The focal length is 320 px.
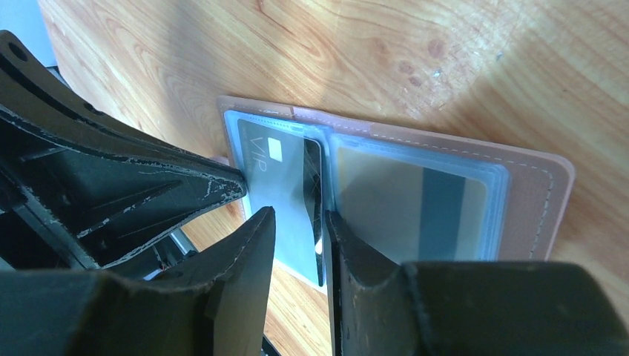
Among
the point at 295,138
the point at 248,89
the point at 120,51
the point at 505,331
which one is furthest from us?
the point at 120,51

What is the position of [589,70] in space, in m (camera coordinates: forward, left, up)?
(0.072, -0.063, 0.024)

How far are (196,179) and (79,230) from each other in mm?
55

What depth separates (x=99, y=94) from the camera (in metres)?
0.337

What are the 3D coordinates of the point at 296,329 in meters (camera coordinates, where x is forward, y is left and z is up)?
(0.238, 0.011, -0.115)

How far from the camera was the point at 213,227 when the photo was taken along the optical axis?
0.266 meters

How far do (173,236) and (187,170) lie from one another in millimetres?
237

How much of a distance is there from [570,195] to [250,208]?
0.153m

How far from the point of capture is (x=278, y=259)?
0.635 feet

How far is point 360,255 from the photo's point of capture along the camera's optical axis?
0.088m

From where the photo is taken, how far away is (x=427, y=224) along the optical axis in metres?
0.107

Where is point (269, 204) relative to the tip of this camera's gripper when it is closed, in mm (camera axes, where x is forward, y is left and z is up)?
(26, 17, 3)

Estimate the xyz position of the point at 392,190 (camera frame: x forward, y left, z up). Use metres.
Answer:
(0.111, -0.028, -0.005)

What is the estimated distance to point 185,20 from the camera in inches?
6.77

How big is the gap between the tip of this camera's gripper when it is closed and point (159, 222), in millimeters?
77

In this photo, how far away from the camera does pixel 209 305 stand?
0.059 metres

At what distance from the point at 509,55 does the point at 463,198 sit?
0.040m

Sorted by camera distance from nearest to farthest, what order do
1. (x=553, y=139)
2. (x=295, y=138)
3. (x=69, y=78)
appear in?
(x=553, y=139)
(x=295, y=138)
(x=69, y=78)

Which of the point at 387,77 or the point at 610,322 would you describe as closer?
the point at 610,322

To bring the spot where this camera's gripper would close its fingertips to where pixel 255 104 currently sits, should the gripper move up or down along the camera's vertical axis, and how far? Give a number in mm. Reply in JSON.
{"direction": "up", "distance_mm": 53}

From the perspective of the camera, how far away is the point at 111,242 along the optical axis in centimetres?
15.9

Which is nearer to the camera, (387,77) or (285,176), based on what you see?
(387,77)

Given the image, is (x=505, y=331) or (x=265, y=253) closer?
(x=505, y=331)

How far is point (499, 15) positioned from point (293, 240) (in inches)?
5.20

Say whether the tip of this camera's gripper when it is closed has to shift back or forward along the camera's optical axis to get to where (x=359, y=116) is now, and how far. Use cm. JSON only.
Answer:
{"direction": "back", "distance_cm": 2.9}

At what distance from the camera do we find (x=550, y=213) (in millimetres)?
86

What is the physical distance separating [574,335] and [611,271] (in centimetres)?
8.0
